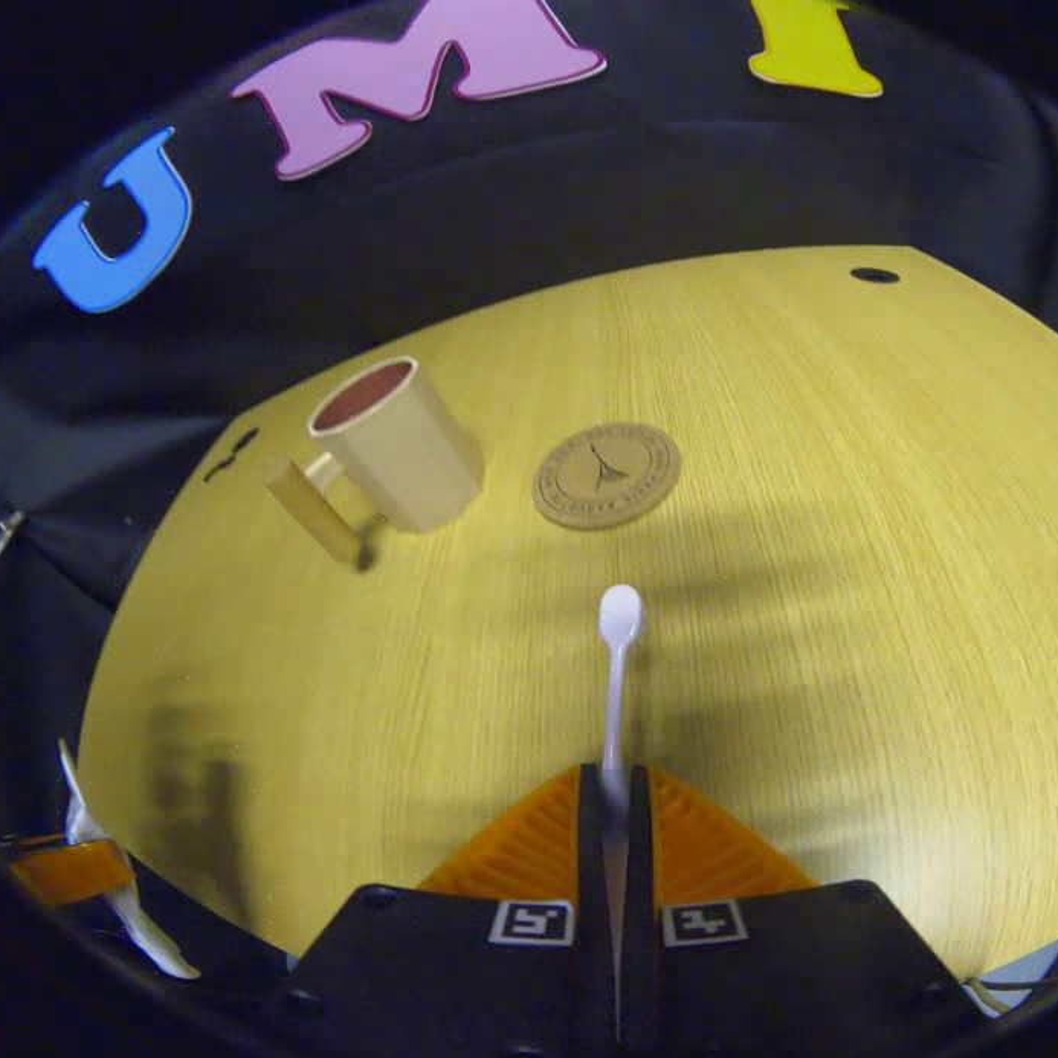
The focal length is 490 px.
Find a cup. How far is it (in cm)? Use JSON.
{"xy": [385, 429], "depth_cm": 24.0}
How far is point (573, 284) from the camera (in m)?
0.53
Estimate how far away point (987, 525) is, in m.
0.19
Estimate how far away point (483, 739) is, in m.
0.20
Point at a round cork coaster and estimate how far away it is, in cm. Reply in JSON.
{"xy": [609, 470], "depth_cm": 28.4}
